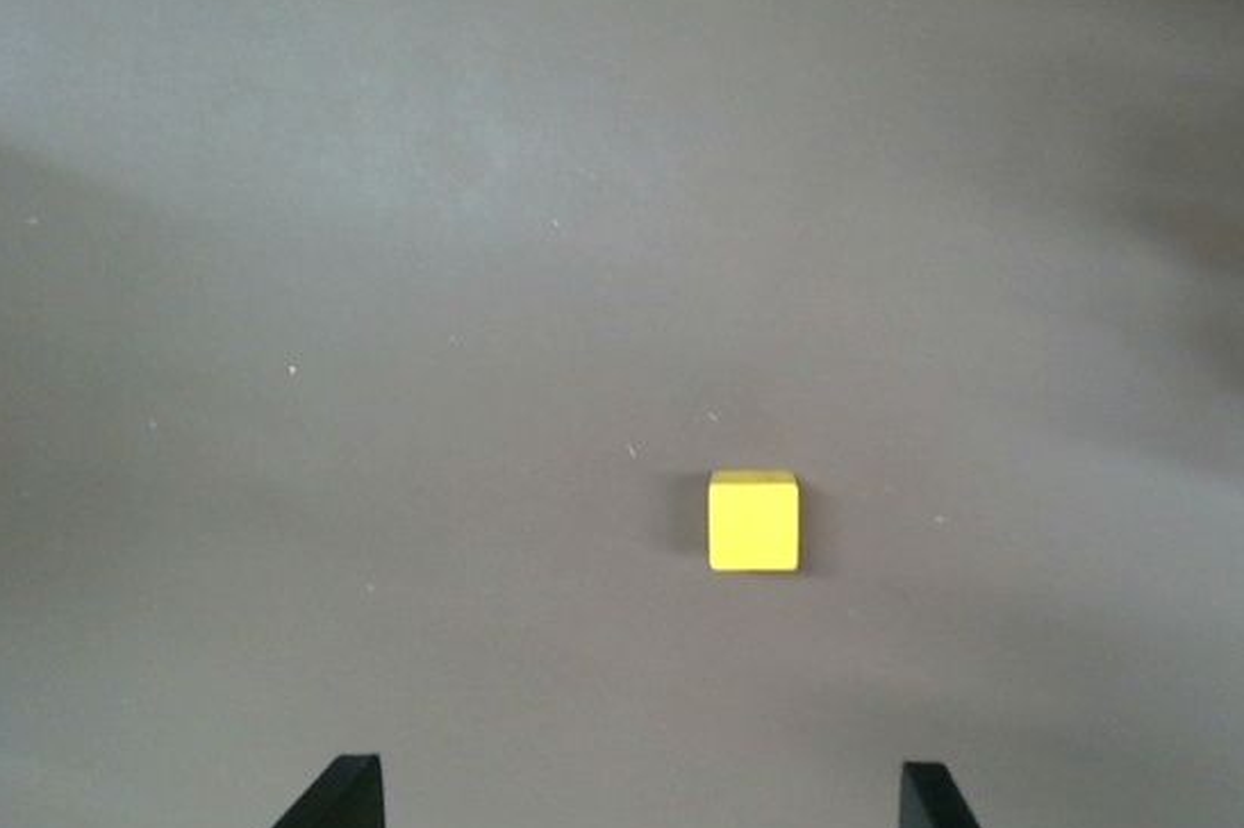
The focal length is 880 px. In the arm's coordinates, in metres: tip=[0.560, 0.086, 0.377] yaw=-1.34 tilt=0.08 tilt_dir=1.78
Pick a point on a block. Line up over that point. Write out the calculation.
Block: pixel (753, 526)
Where the gripper would land: (732, 501)
Offset right in the picture ≈ 0.011 m
Offset up in the picture ≈ -0.014 m
Picture right, in the arm's axes = (cos(yaw), sin(yaw)) = (cos(-1.34), sin(-1.34)) = (0.229, -0.973)
Picture up, in the arm's axes = (-sin(yaw), cos(yaw)) = (0.973, 0.229)
Move = offset right × picture right + offset up × picture up = 0.011 × (0.229, -0.973) + (-0.014) × (0.973, 0.229) = (-0.011, -0.014) m
Target = tip + move = (0.560, 0.086) + (-0.011, -0.014) = (0.549, 0.072) m
Distance to move = √((-0.011)² + (-0.014)²) = 0.018 m
Already lined up (within 0.02 m)? 0.018 < 0.02, so yes
